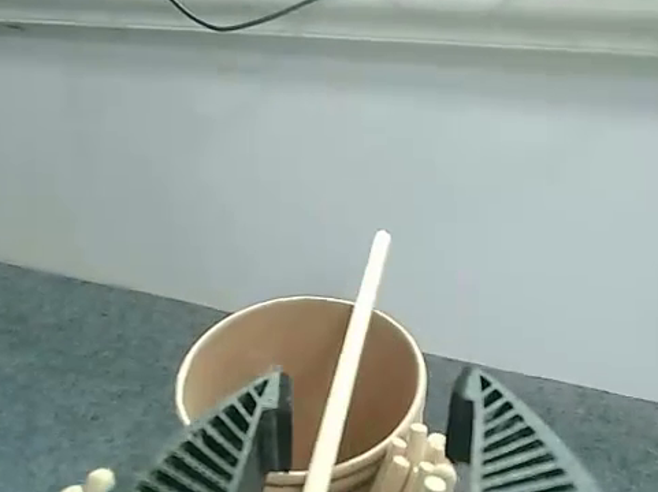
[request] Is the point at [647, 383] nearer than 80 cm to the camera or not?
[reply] Yes
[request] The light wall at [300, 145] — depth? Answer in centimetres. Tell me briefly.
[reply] Looks like 45.5 cm.
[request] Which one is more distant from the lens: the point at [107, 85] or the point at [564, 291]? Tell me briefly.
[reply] The point at [107, 85].
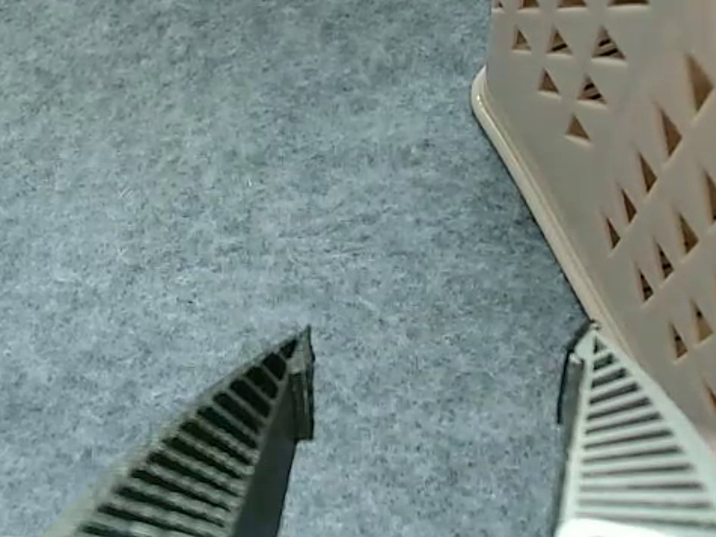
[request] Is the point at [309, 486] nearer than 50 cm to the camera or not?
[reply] Yes
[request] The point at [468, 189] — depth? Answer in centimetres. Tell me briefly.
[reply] Looks like 22.1 cm.
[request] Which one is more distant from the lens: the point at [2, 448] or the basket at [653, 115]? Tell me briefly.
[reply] The point at [2, 448].
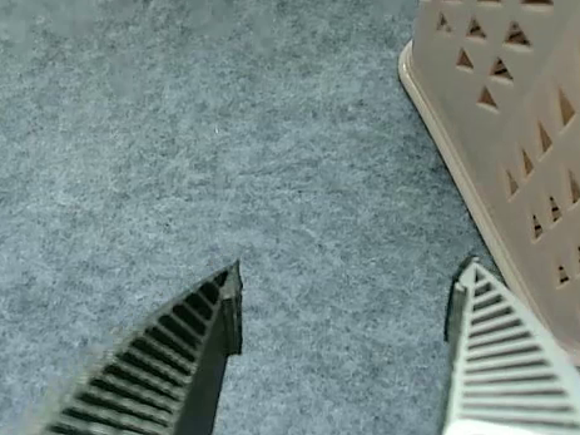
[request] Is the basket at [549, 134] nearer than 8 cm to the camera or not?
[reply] No
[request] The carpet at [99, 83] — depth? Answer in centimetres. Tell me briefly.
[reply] Looks like 24.8 cm.
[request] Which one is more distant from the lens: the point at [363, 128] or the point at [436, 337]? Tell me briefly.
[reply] The point at [363, 128].
